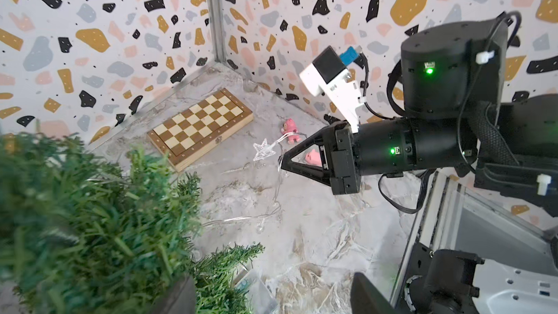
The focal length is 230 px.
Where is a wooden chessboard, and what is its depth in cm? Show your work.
Location: (198, 128)
Endpoints: (162, 153), (238, 99)
Apparent span = sqrt((238 - 162)**2 + (153 - 99)**2) = 93 px
Real span ~ 23.8 cm
Depth = focal length * real span / apparent span = 230 * 23.8 / 93 = 58.9 cm
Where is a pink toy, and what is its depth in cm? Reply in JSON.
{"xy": [290, 125], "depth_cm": 61.1}
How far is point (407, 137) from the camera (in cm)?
23.3
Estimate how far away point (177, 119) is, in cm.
59.4
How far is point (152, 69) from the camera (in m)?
0.630
